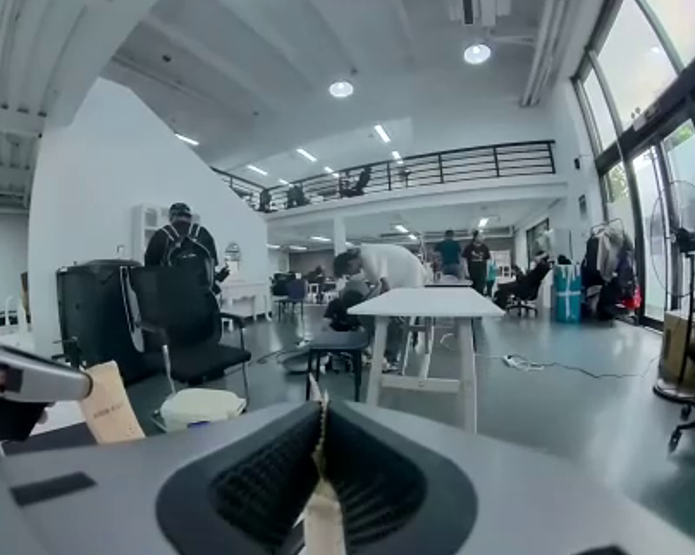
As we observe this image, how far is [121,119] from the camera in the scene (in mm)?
2312

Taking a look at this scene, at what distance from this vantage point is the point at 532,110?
441.1cm

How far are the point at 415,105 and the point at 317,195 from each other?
3.30 meters

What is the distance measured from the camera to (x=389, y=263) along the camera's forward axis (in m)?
2.14

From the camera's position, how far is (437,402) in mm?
1611

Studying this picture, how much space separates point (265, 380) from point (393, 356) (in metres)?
1.10

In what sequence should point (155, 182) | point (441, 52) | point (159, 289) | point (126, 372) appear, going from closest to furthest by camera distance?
point (159, 289) → point (126, 372) → point (155, 182) → point (441, 52)

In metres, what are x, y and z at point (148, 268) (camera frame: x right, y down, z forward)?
(-1.196, -0.053, 1.327)

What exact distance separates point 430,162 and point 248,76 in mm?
4603

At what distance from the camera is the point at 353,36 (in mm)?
4021

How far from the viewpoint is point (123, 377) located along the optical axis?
5.326ft

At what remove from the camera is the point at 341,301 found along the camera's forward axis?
8.591 feet

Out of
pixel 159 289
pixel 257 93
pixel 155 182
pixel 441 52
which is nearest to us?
pixel 159 289

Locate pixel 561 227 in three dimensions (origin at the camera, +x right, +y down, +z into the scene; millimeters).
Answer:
(4443, -1028, 4534)

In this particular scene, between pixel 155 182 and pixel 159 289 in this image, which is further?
pixel 155 182

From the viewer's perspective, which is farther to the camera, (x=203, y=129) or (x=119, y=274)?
(x=203, y=129)

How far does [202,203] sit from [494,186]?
17.951 feet

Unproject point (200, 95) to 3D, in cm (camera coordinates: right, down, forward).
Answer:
(-353.4, -448.2, 502.4)

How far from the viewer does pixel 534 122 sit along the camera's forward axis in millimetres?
4440

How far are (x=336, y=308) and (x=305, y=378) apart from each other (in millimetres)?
810

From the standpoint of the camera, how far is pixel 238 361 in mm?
1353

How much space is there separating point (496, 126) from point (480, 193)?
1.63 metres

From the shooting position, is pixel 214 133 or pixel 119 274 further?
pixel 214 133
